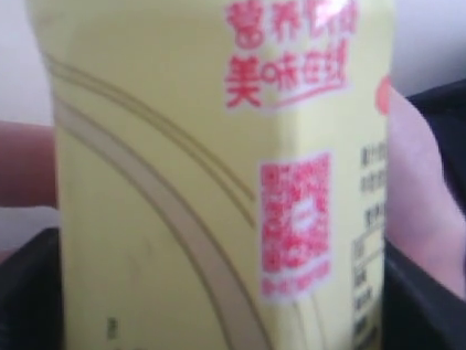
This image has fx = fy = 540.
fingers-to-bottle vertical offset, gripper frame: 5.9 centimetres up
